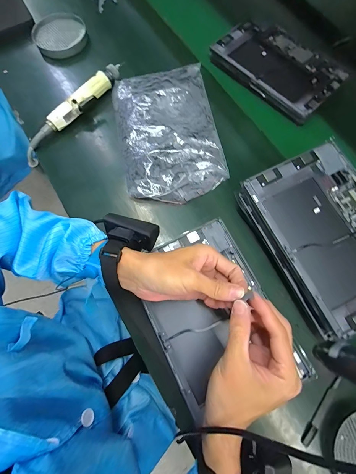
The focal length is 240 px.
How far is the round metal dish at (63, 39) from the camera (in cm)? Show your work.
Opposite edges: (31, 36), (88, 36)
Physical span across the line of sight ≈ 12.5 cm
Span in the image = 88 - 31 = 57 px
Distance = focal length · physical span / span in the image = 240 · 12.5 / 57 = 52.6 cm
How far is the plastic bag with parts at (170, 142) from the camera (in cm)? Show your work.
Opposite edges: (154, 72), (182, 204)
Physical span across the line of sight ≈ 25.5 cm
Span in the image = √((182 - 154)² + (204 - 72)²) = 135 px
Distance = focal length · physical span / span in the image = 240 · 25.5 / 135 = 45.3 cm
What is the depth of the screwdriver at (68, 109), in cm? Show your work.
Opposite edges: (121, 63), (28, 162)
Physical span across the line of sight ≈ 26.5 cm
Span in the image = √((121 - 28)² + (162 - 63)²) = 136 px
Distance = focal length · physical span / span in the image = 240 · 26.5 / 136 = 46.8 cm
